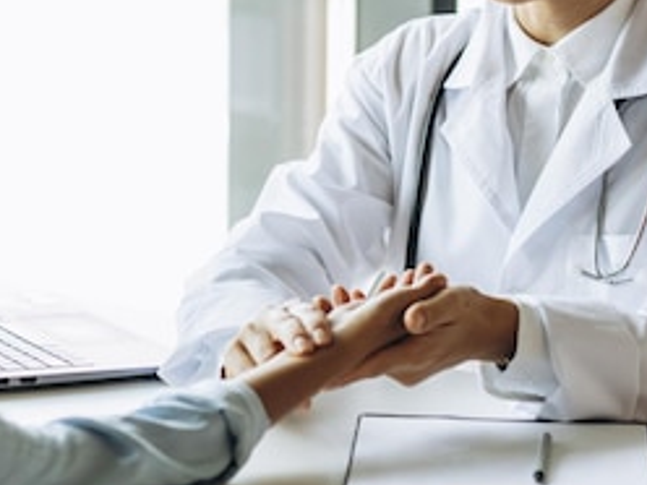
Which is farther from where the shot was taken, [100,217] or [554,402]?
[100,217]

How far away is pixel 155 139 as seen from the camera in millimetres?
3373

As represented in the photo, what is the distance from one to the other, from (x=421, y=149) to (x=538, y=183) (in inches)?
5.8

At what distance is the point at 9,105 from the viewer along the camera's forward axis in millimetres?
3138

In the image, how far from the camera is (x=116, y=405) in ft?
6.26

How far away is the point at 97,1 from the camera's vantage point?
323 cm

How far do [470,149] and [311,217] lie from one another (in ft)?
0.55

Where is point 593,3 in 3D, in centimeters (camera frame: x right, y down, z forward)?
(26, -23, 220)

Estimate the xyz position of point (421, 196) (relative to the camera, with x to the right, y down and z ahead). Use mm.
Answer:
(96, -45, 2257)

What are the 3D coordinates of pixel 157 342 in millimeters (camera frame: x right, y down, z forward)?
(-154, 93, 2118)

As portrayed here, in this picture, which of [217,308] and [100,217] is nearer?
[217,308]

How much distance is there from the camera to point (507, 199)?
2.17 m

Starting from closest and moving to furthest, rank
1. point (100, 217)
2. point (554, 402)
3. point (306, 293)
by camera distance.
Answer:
point (554, 402) → point (306, 293) → point (100, 217)

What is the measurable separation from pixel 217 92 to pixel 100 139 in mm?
239

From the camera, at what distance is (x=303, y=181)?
228 cm

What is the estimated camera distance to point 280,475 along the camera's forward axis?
5.55ft

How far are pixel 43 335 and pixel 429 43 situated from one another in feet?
1.67

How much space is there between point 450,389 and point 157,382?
0.85ft

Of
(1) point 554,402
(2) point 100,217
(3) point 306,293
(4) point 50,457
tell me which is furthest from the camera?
(2) point 100,217

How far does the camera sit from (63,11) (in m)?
3.18

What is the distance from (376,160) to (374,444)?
0.58m

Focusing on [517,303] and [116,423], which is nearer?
[116,423]

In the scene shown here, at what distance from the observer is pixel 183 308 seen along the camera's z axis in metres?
2.08
